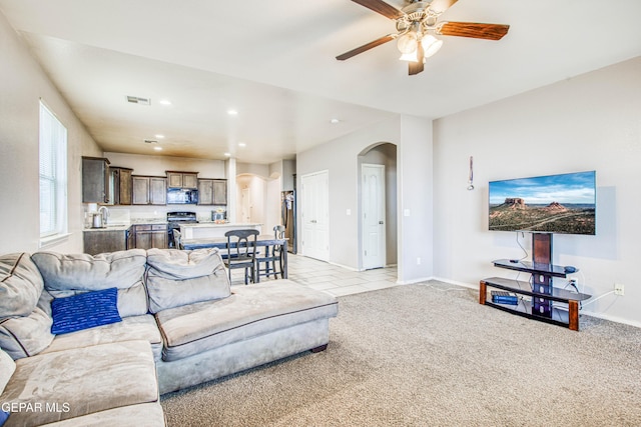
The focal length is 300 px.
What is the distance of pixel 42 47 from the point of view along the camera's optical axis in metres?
2.83

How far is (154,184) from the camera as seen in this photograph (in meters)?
8.26

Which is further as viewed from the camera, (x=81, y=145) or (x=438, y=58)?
(x=81, y=145)

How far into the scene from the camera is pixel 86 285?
215cm

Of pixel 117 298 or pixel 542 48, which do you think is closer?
pixel 117 298

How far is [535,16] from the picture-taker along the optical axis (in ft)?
7.76

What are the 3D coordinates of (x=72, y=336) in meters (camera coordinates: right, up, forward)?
(-1.51, -0.75, 1.84)

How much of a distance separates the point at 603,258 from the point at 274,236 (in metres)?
4.25

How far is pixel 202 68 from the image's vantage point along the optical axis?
10.4ft

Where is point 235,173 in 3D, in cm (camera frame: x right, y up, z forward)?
(-262, 124, 940)

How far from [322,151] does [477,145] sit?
136 inches

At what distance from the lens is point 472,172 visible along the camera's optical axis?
457cm

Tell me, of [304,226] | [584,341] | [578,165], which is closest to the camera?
[584,341]

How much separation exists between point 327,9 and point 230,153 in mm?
6432

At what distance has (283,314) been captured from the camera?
7.70 feet

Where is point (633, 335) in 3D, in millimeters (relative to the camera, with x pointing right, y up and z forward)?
(2971, -1160, 2877)

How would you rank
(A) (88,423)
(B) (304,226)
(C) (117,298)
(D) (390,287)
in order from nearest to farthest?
(A) (88,423) → (C) (117,298) → (D) (390,287) → (B) (304,226)

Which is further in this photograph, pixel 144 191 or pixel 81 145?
pixel 144 191

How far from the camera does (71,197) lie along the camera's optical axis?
14.7 feet

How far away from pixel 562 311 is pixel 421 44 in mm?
3360

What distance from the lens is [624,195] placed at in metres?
3.16

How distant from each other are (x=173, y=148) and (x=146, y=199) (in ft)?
5.71

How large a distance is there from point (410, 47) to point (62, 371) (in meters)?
2.92
